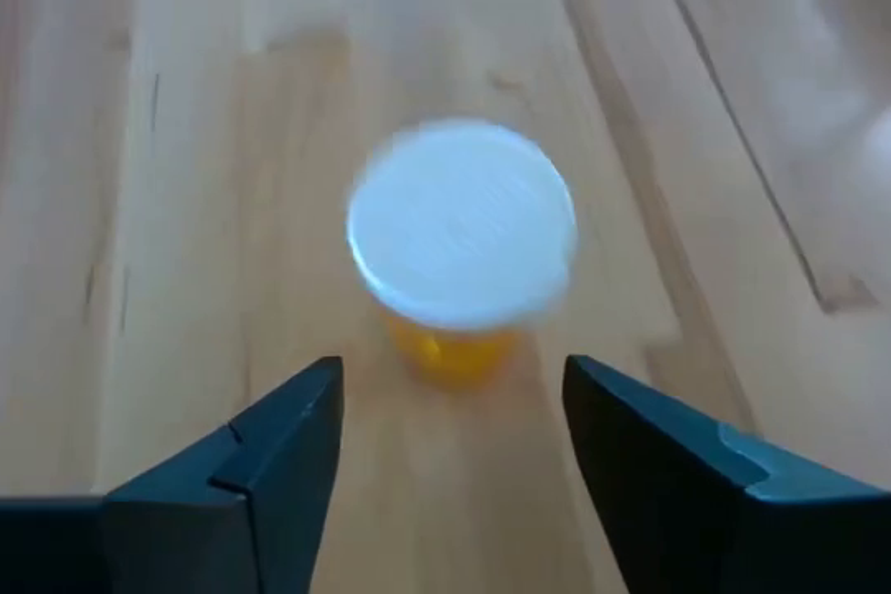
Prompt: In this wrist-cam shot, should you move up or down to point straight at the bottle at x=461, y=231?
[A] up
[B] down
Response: A

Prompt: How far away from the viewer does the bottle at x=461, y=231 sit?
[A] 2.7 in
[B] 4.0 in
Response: B

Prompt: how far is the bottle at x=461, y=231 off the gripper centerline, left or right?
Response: Left 0.1 in.

